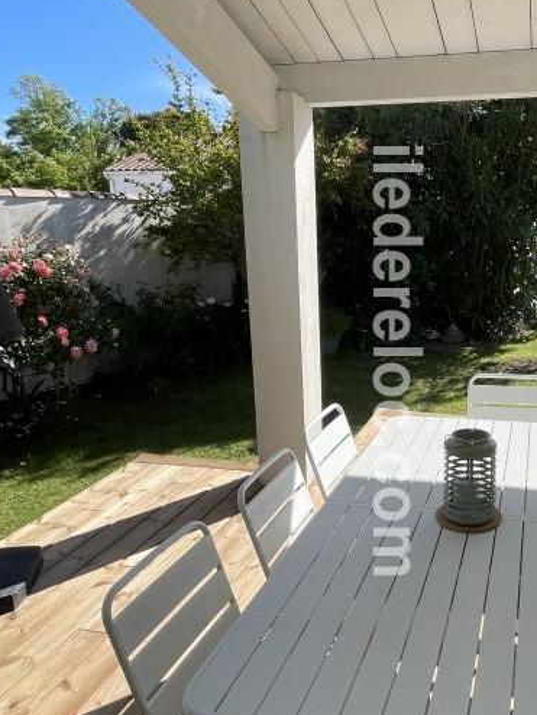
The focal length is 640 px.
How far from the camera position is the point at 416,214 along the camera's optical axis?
7.26 meters

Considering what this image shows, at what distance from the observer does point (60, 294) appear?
5332 mm

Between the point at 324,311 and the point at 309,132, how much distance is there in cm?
396

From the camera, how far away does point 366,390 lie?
6.15m

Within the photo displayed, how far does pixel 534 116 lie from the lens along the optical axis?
23.1 feet

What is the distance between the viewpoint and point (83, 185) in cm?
2088

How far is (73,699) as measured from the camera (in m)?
2.37

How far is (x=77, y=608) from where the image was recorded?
2.89 m

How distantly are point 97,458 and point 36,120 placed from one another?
27010mm

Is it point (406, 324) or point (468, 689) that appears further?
point (406, 324)

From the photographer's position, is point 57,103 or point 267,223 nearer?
point 267,223

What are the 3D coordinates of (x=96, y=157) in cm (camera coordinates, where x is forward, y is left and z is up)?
(2454, 575, 715)

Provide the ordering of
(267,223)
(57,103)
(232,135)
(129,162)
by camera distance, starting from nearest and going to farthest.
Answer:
(267,223)
(232,135)
(129,162)
(57,103)

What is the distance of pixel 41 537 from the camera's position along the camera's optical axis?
3.57 m

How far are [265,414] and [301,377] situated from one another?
35cm

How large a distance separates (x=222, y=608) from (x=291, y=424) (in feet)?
7.28

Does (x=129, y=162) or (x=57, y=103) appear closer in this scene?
(x=129, y=162)

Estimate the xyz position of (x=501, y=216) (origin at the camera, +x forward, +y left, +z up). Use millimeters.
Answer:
(7225, -2809, 1693)

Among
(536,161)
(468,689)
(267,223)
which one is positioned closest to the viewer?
(468,689)

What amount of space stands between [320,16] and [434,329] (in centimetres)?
543

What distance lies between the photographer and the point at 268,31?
316 centimetres

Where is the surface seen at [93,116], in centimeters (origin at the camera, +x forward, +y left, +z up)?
(2999, 714, 1049)

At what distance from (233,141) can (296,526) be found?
4629 mm
